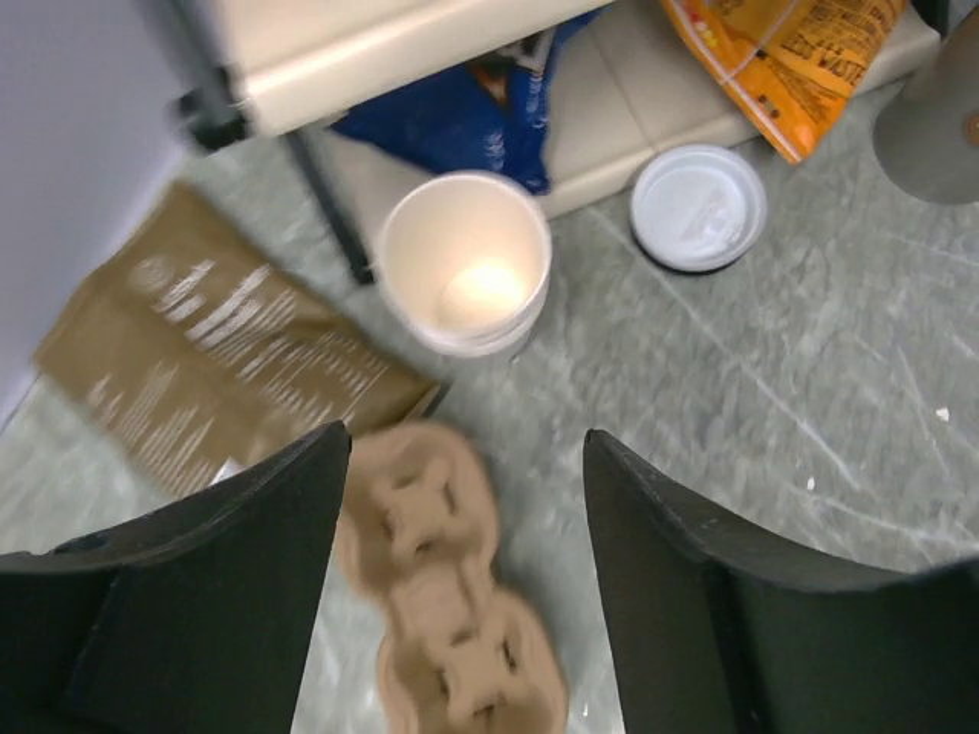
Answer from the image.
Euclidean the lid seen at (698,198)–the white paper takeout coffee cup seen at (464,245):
0.189 m
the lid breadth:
0.092 m
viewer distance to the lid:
0.433 m
